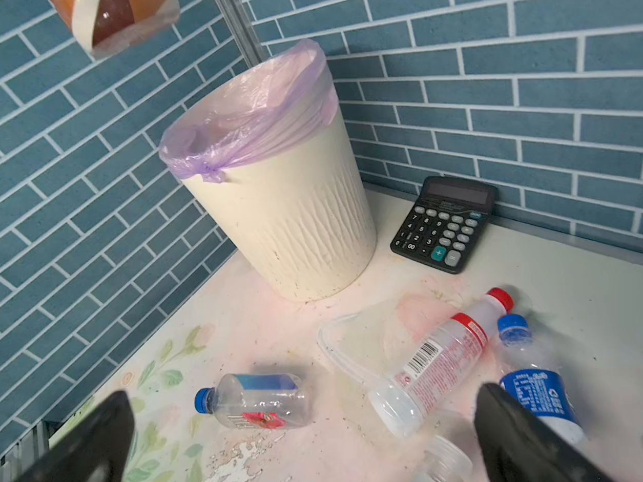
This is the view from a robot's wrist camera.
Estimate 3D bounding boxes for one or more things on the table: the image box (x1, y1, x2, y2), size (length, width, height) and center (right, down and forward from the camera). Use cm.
- clear plastic bottle: [195, 374, 310, 429], [16.3, 5.1, 6.0], [-9.4, 20.1, 47.8] cm
- black calculator: [391, 176, 497, 274], [14.9, 10.8, 3.8], [19.5, -3.1, 56.7] cm

